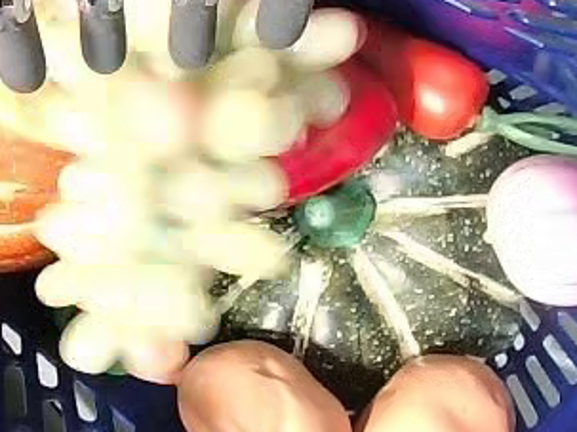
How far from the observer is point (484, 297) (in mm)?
345

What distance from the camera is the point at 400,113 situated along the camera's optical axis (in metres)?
0.31

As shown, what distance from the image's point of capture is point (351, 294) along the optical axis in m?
0.34

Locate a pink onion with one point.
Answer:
(562, 227)

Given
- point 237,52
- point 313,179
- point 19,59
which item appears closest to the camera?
point 19,59

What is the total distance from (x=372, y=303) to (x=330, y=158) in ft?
0.32

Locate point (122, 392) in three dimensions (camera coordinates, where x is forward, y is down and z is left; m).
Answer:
(0.316, 0.096, 0.088)

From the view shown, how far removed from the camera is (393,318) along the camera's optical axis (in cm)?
34.4

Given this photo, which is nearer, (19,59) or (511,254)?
(19,59)

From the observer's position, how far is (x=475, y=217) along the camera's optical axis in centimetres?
33.9

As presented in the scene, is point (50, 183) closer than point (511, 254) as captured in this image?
Yes

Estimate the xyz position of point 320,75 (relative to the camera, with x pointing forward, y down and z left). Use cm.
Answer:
(23.3, -5.3, -1.1)

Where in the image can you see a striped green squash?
(395, 269)

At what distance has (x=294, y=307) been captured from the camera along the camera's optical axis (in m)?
0.34

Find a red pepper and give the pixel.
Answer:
[358,126]

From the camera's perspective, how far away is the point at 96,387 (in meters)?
0.31

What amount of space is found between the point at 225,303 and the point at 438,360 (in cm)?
11.1

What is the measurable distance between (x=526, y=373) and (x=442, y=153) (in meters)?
0.12

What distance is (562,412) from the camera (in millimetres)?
330

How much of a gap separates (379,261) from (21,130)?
20.3cm
